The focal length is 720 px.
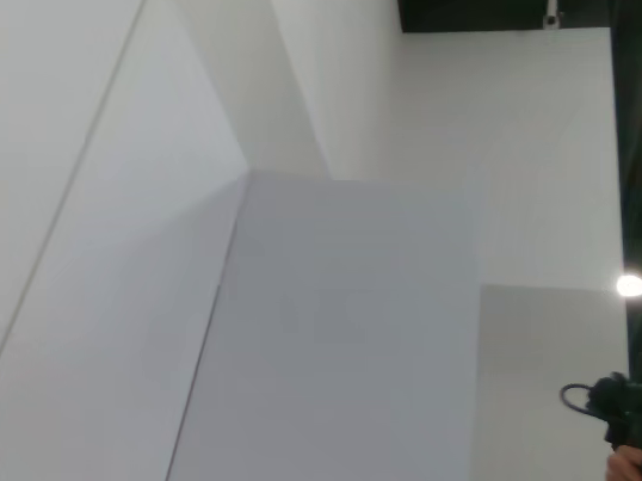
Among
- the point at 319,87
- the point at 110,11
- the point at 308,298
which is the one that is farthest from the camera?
the point at 319,87

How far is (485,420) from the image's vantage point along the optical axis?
6.731 feet

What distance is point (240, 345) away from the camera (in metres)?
1.084

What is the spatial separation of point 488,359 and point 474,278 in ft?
3.572

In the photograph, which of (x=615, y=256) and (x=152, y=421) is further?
(x=615, y=256)

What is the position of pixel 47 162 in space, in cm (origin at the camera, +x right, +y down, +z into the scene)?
(-26.5, -7.5, 70.2)

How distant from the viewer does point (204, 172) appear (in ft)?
3.459

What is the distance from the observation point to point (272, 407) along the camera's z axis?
3.390 feet

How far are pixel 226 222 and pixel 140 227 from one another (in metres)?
0.269

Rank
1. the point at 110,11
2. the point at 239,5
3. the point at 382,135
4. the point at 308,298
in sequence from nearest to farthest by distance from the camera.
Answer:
the point at 110,11 < the point at 308,298 < the point at 239,5 < the point at 382,135

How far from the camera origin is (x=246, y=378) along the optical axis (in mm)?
1057

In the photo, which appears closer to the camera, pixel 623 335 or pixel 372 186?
pixel 372 186

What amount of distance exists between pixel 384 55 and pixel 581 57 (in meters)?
0.728

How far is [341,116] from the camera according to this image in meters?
2.113

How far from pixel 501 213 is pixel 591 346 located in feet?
1.723

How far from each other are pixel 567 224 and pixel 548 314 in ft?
1.039

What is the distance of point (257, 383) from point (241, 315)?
0.367 feet

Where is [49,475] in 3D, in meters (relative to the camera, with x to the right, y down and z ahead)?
(-0.271, 0.235, 0.727)

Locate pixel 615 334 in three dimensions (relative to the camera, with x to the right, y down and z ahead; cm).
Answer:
(82.9, 26.6, 208.6)

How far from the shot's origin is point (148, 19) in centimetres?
87.4

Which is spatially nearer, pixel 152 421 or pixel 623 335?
pixel 152 421

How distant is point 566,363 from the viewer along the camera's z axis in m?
2.079

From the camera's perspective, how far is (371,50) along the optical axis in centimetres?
242.2
